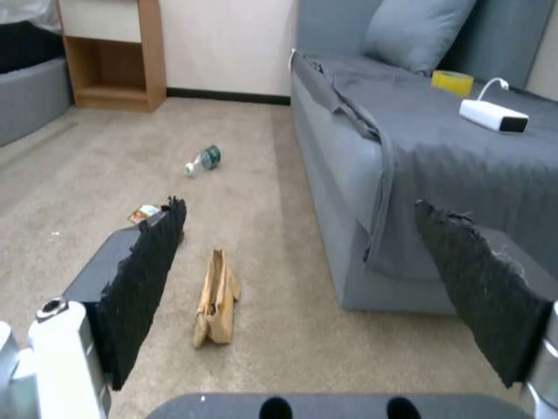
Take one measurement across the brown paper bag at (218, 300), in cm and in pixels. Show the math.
True size ≈ 7.1 cm
Edges: (200, 297), (233, 303)
Size in pixels = sqrt((233 - 200)^2 + (303 - 297)^2) = 34 px
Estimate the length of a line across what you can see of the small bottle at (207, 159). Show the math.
True size ≈ 15.1 cm
Edges: (185, 173), (220, 152)
Size in pixels = sqrt((220 - 185)^2 + (173 - 152)^2) = 41 px
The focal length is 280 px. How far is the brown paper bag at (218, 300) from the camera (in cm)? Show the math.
Distance from the camera = focal length * true size / size in pixels = 280 * 7.1 / 34 = 58.5 cm
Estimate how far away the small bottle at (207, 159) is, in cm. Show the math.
Distance from the camera = focal length * true size / size in pixels = 280 * 15.1 / 41 = 103.1 cm
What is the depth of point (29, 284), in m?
0.622
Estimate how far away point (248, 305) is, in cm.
63.4
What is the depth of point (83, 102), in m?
1.544
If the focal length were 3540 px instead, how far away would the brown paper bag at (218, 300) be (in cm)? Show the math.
Distance from the camera = focal length * true size / size in pixels = 3540 * 7.1 / 34 = 739.2 cm
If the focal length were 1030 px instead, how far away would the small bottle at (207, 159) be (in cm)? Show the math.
Distance from the camera = focal length * true size / size in pixels = 1030 * 15.1 / 41 = 379.3 cm
